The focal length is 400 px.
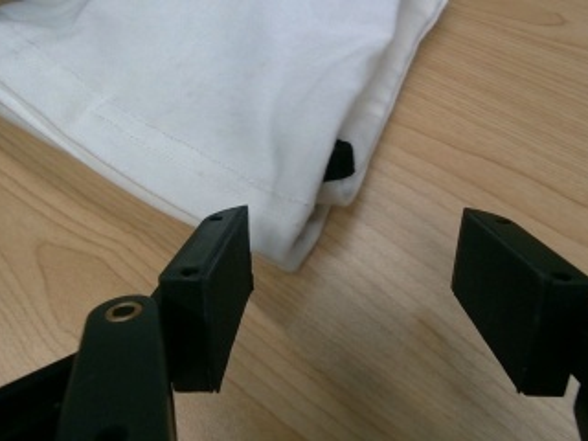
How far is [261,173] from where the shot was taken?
12.1 cm

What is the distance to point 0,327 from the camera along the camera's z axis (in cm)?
12.8

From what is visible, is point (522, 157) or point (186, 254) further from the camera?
point (522, 157)

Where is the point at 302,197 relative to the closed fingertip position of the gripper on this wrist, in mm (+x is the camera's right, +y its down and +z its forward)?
(-12, -13, 0)

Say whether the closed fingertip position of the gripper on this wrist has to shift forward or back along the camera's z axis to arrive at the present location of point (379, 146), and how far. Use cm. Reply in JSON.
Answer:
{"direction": "forward", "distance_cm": 4.1}

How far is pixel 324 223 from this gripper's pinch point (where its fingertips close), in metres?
0.027

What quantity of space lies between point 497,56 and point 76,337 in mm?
198

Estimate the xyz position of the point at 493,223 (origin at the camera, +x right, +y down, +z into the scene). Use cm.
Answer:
(4.4, 0.1, 8.5)

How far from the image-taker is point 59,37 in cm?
15.6

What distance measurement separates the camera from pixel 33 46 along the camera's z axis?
0.503ft

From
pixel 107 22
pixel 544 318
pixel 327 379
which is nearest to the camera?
pixel 544 318

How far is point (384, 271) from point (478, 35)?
12.8cm

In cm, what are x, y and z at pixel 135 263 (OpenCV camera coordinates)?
(-5.3, 1.4, 13.6)

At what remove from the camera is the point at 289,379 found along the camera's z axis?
0.375ft

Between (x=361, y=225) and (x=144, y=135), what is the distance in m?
0.078

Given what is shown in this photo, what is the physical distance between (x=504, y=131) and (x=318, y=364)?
4.49 inches

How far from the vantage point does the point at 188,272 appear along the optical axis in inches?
2.73

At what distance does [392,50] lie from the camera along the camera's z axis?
15.9cm

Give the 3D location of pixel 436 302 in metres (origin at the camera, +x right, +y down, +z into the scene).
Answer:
(0.044, 0.025, 0.122)

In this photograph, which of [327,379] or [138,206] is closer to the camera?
[327,379]

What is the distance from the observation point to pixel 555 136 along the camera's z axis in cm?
15.0

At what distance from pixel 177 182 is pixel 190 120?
0.079ft

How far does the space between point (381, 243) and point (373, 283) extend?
15mm

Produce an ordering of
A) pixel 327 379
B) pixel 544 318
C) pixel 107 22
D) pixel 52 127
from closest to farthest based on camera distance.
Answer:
pixel 544 318, pixel 327 379, pixel 52 127, pixel 107 22

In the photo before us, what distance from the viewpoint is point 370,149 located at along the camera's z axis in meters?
0.138

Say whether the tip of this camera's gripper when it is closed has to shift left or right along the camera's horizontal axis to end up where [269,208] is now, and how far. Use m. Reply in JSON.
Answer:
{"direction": "left", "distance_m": 0.021}

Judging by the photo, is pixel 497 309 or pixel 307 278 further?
pixel 307 278
